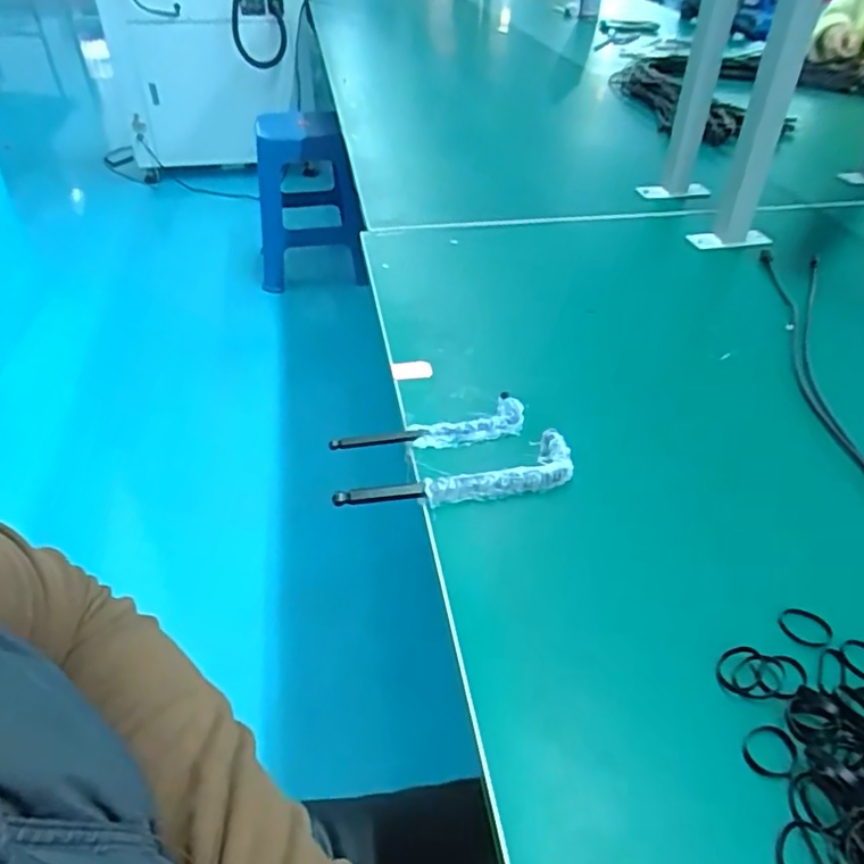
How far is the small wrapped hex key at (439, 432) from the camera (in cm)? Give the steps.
Opposite edges: (330, 449), (522, 404)
Physical size ≈ 15.7 cm
Size in the image = √((522 − 330)² + (449 − 404)²) = 197 px
Focal length ≈ 660 px
Distance from the camera = focal length × physical size ÷ size in the image = 660 × 15.7 ÷ 197 = 52.6 cm
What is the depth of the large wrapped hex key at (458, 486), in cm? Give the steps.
Opposite edges: (335, 506), (563, 439)
Physical size ≈ 17.3 cm
Size in the image = √((563 − 335)² + (506 − 439)²) = 238 px
Distance from the camera = focal length × physical size ÷ size in the image = 660 × 17.3 ÷ 238 = 48.0 cm
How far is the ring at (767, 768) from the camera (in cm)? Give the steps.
Opposite edges: (741, 752), (798, 752)
Physical size ≈ 2.9 cm
Size in the image = 798 − 741 = 57 px
Distance from the camera = focal length × physical size ÷ size in the image = 660 × 2.9 ÷ 57 = 33.6 cm
